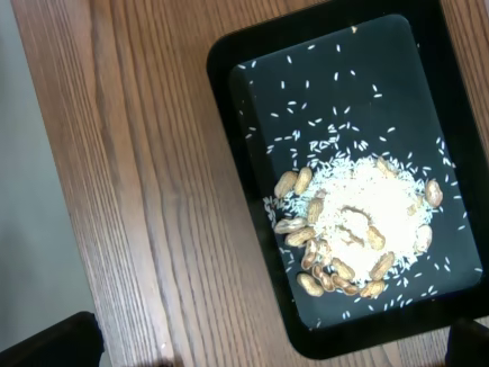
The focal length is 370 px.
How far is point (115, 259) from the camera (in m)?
0.34
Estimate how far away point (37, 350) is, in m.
0.07
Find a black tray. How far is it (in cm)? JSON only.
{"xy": [398, 52], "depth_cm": 31.7}
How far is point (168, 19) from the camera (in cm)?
33.0
